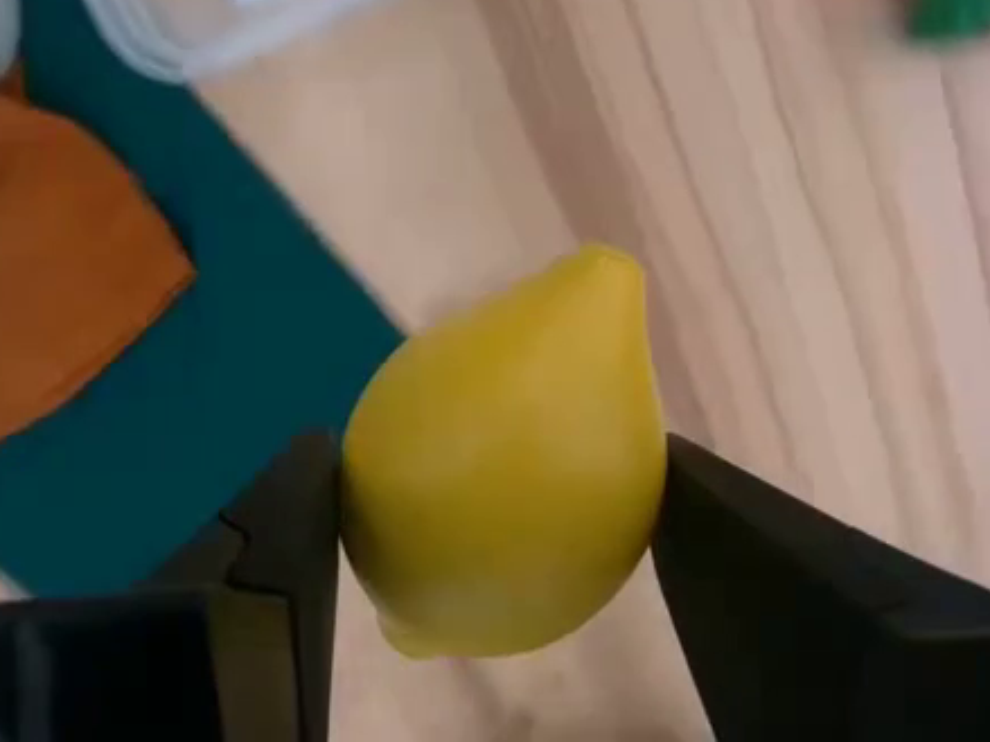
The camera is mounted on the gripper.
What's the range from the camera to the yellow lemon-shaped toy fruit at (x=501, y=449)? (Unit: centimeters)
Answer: 8.7
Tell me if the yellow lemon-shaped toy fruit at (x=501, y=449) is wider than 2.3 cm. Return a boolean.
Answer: true
